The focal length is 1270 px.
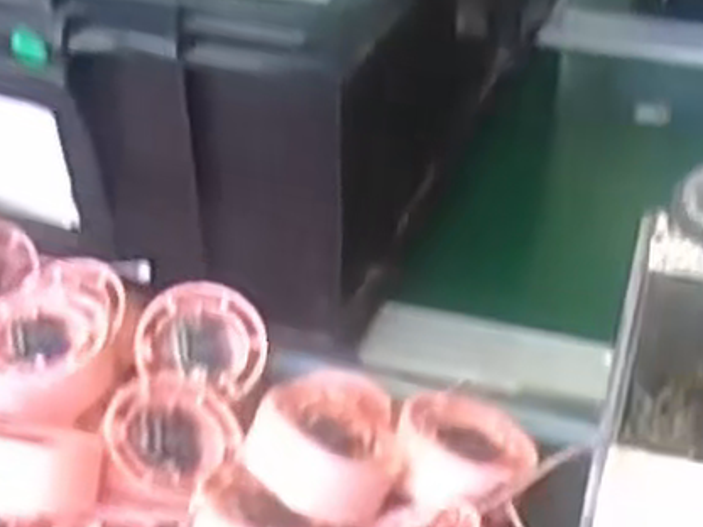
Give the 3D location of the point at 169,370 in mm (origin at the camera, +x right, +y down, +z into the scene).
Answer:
(-75, 44, 521)

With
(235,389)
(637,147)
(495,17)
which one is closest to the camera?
(235,389)

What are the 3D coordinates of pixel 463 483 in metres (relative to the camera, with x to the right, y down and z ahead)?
(0.041, 0.080, 0.460)

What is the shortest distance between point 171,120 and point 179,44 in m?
0.036

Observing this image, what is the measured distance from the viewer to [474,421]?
0.488 m

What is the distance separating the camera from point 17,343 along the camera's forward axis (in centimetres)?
49.7

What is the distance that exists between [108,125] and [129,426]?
0.419 feet

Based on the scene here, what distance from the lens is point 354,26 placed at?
18.63 inches

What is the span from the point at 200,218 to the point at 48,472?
4.99 inches

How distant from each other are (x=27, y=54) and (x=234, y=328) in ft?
0.454

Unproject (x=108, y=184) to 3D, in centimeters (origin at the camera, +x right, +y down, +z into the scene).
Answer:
(-10.5, -3.4, 54.8)

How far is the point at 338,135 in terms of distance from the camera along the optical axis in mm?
483

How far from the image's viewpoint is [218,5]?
0.484 m

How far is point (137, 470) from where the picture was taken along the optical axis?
47.0 centimetres

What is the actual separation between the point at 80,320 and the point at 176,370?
0.045 m

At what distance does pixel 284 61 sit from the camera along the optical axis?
492 millimetres

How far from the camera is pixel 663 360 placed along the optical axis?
403 mm

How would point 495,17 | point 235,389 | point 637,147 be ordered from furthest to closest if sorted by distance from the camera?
point 637,147, point 495,17, point 235,389

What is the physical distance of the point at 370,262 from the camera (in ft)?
1.955

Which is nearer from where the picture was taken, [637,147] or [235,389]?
[235,389]

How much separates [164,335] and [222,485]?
3.62 inches
